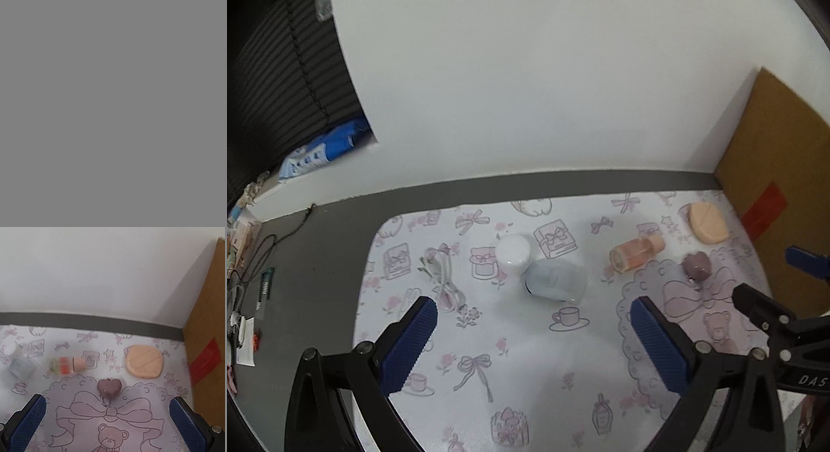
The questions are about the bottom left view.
Would you mind estimating how wide the heart charm near (109, 388) is? Give it in millimeters. Digits only. Answer: 34
Estimate how far from the lens the bottle near (68, 365) is. Give it in millimeters. Digits only. Answer: 227
